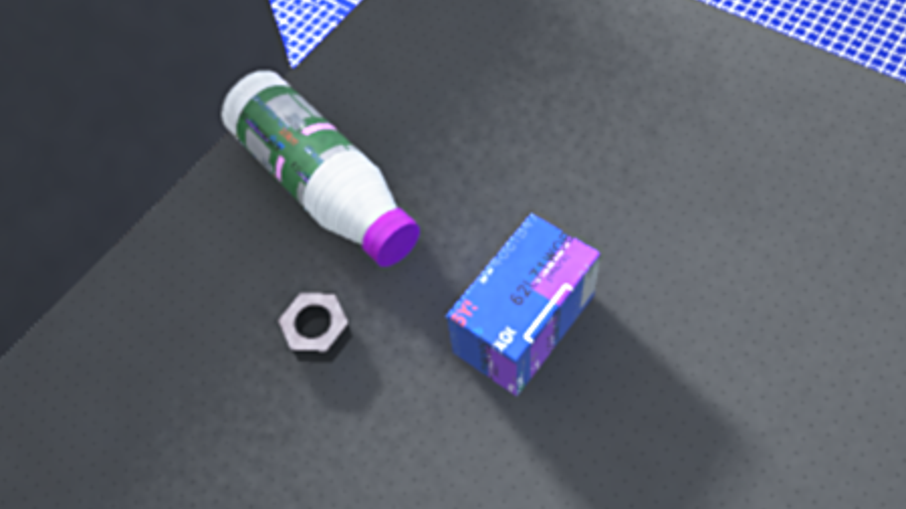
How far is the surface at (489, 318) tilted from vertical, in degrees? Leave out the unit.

90

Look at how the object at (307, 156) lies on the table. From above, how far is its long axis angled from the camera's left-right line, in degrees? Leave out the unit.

49

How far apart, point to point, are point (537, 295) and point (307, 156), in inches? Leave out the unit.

6.0

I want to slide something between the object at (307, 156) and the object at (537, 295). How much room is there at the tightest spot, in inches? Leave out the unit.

2.0

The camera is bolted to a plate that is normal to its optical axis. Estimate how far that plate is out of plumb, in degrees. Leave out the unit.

60

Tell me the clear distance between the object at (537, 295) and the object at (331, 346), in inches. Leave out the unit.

2.2

